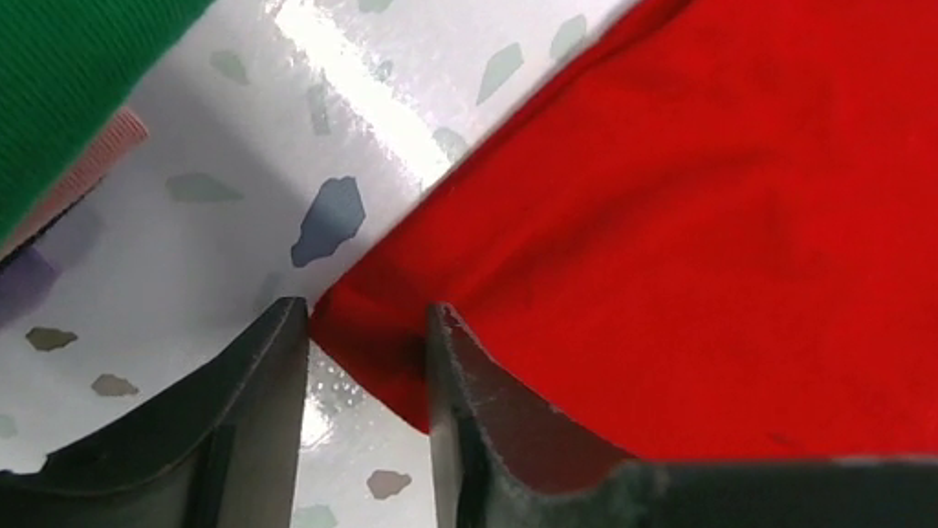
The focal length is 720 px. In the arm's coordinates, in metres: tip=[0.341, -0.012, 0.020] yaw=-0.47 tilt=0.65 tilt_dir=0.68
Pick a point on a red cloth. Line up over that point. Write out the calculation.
Red cloth: at (711, 241)
Where the gripper would land: (353, 301)
Offset right in the picture ≈ 0.093 m
Offset up in the picture ≈ 0.006 m
Picture right, in the arm's axes = (cos(yaw), sin(yaw)) = (cos(-0.47), sin(-0.47)) = (0.892, -0.453)
Picture up, in the arm's axes = (-sin(yaw), cos(yaw)) = (0.453, 0.892)
Move = offset right × picture right + offset up × picture up = 0.093 × (0.892, -0.453) + 0.006 × (0.453, 0.892) = (0.086, -0.037) m
Goal = tip + move = (0.341, -0.012) + (0.086, -0.037) = (0.427, -0.049) m
Distance to move = √(0.086² + (-0.037)²) = 0.094 m
Lined up to begin with (within 0.02 m)? 0.094 ≥ 0.02, so no
